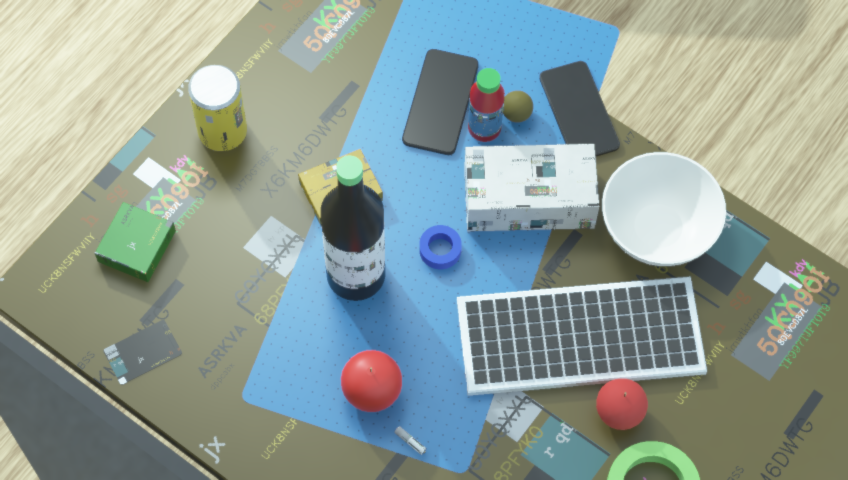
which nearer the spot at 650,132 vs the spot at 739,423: the spot at 739,423
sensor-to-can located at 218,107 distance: 7.5 ft
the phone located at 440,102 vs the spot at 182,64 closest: the phone located at 440,102
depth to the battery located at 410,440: 7.3 ft
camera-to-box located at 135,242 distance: 7.6 ft
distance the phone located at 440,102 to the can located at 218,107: 1.0 ft
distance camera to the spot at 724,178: 10.6 ft
